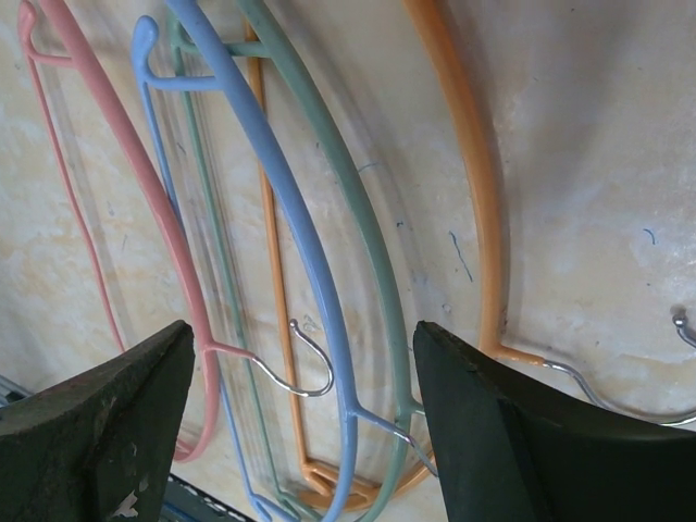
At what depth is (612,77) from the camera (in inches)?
5.82

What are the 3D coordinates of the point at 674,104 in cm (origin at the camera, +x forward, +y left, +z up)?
(14.5, -9.7, 4.6)

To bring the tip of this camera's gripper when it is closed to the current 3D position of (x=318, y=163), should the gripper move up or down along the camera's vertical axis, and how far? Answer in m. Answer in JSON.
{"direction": "up", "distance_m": 0.065}

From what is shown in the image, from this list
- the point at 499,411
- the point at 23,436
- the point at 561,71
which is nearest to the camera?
the point at 23,436

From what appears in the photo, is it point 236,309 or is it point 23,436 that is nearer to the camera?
point 23,436

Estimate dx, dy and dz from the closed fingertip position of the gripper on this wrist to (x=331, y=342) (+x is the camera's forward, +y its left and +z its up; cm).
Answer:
(6.7, -0.5, -1.6)

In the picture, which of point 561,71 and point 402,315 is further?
point 402,315

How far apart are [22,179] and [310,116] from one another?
27.2 centimetres

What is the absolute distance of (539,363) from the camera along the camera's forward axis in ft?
0.665

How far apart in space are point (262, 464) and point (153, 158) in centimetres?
25.4

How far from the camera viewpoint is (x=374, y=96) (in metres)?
0.183

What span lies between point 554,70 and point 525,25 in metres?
0.017

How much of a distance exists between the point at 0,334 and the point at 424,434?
0.514 metres

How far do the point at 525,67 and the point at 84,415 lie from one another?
15.8cm

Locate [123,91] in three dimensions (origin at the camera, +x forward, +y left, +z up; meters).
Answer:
(0.242, 0.120, 0.090)

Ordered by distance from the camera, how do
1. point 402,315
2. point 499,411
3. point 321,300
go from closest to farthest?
point 499,411 → point 321,300 → point 402,315

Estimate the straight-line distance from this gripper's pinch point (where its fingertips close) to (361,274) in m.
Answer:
0.085

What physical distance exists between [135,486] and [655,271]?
0.175 metres

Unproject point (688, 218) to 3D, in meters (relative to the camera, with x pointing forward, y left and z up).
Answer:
(0.157, -0.110, 0.014)

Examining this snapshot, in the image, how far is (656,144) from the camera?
0.496 feet

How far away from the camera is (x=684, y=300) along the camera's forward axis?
170mm

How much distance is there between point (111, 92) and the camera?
22.3cm

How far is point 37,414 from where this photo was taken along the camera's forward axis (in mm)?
72

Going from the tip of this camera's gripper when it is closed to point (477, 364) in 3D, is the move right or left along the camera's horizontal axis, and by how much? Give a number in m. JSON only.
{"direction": "right", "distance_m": 0.042}

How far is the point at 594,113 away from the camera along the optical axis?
15.5 centimetres

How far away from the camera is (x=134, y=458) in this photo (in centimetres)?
9.6

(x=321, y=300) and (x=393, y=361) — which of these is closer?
(x=321, y=300)
